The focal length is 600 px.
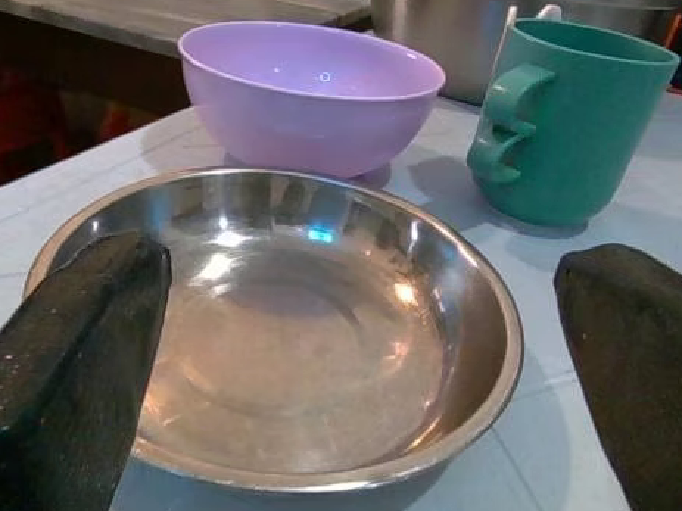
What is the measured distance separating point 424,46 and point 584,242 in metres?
0.228

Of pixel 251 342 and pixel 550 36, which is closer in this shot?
pixel 251 342

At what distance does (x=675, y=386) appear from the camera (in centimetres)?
7.2

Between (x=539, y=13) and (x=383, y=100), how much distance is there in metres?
0.217

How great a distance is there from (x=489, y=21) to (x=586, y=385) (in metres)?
0.390

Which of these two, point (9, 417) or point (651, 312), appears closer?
point (9, 417)

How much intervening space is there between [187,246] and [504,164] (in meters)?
0.163

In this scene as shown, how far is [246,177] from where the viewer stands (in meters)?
0.252

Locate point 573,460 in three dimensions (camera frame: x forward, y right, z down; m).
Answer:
(0.189, 0.070, 0.062)

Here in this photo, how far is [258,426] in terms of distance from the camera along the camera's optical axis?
185 mm

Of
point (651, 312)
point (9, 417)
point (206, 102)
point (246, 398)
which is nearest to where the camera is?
point (9, 417)

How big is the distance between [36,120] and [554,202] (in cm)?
100.4

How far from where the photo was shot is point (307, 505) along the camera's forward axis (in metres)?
0.163

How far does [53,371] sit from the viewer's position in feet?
0.196

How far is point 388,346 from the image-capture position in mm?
217

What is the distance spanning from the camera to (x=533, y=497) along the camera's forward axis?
0.579ft

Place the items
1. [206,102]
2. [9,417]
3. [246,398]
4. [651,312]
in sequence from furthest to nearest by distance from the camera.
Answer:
[206,102] > [246,398] > [651,312] > [9,417]

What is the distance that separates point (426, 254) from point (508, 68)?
11.6cm

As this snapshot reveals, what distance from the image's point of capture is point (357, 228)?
10.09 inches

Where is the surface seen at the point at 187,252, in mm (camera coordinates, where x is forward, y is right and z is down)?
(234, -61, -1)

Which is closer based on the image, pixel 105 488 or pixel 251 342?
pixel 105 488

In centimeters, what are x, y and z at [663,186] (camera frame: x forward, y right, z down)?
(38.9, 20.4, -4.4)

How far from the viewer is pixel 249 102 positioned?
0.888ft
